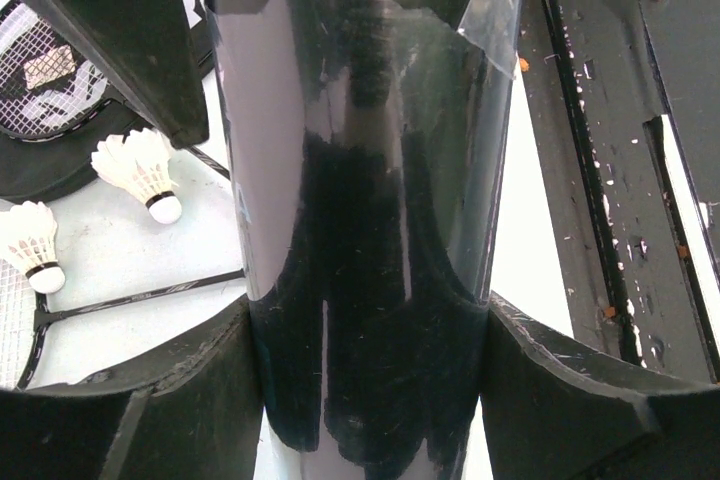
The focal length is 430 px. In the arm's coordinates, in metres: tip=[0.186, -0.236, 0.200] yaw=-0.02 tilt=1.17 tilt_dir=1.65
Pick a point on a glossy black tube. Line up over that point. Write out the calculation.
Glossy black tube: pixel (365, 97)
Going straight down, the gripper lands at: (373, 292)
Gap right in the image ≈ 0.021 m
Gap up in the image ≈ 0.017 m
Image right, in the arm's axes = (cos(yaw), sin(yaw)) = (cos(-0.02), sin(-0.02)) = (1.000, -0.020)
Image up, in the arm's axes = (-sin(yaw), cos(yaw)) = (0.020, 1.000)
Move = gap right × image right + gap up × image up = 0.021 × (1.000, -0.020) + 0.017 × (0.020, 1.000) = (0.021, 0.017) m
New position = tip + move = (0.186, -0.236) + (0.021, 0.017) = (0.207, -0.219) m
Distance to move = √(0.021² + 0.017²) = 0.027 m
Lined up before the move (within 0.02 m)? 0.027 ≥ 0.02, so no
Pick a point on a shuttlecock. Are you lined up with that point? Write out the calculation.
Shuttlecock: pixel (12, 234)
Going straight down, the gripper lands at: (373, 292)
Gap right in the image ≈ -0.375 m
Gap up in the image ≈ 0.092 m
Image right, in the arm's axes = (cos(yaw), sin(yaw)) = (cos(-0.02), sin(-0.02)) = (1.000, -0.020)
Image up, in the arm's axes = (-sin(yaw), cos(yaw)) = (0.020, 1.000)
Move = gap right × image right + gap up × image up = -0.375 × (1.000, -0.020) + 0.092 × (0.020, 1.000) = (-0.373, 0.100) m
New position = tip + move = (0.186, -0.236) + (-0.373, 0.100) = (-0.187, -0.136) m
Distance to move = √((-0.373)² + 0.100²) = 0.386 m
Lined up (within 0.02 m)? 0.386 ≥ 0.02, so no
